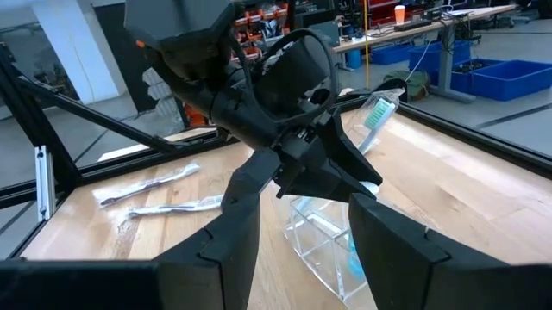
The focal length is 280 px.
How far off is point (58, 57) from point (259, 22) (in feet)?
14.399

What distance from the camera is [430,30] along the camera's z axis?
224.1cm

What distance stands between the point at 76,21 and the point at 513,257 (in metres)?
5.862

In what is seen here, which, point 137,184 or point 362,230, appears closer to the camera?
point 362,230

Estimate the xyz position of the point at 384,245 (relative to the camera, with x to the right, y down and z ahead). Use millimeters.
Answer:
(30, 25, 78)

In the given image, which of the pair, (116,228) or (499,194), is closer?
(499,194)

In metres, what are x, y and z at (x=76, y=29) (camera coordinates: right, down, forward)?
(-3.255, -2.051, 4.472)

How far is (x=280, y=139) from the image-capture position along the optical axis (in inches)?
8.42

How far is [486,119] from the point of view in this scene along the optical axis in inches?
87.27

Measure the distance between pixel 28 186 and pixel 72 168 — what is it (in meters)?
0.118

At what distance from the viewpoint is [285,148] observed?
0.207 meters

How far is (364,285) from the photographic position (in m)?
0.265

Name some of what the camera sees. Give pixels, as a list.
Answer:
- clear plastic holder [323, 237]

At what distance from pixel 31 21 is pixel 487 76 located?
6.197 meters

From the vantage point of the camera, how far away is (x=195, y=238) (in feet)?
0.226

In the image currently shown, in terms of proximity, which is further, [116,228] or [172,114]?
[172,114]

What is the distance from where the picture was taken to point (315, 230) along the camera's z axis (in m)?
0.344

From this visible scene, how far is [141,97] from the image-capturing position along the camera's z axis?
3.672m
